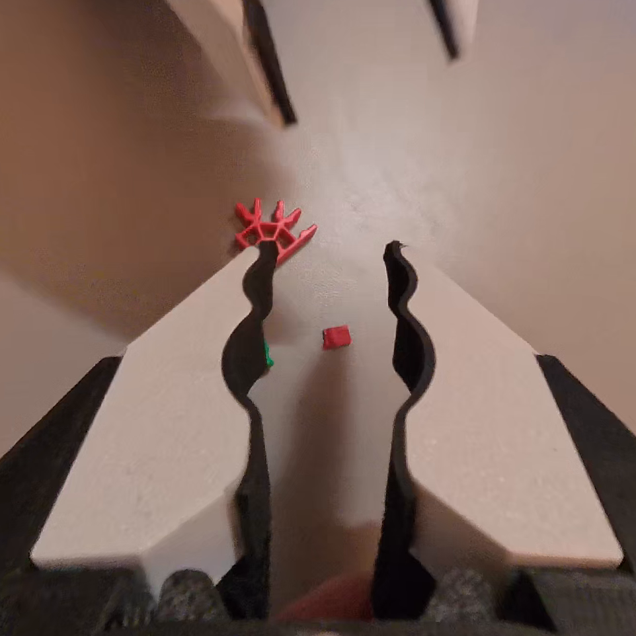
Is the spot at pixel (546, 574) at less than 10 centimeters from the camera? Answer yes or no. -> Yes.
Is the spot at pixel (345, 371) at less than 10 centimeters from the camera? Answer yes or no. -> No.
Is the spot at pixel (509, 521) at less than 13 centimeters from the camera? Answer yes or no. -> Yes.
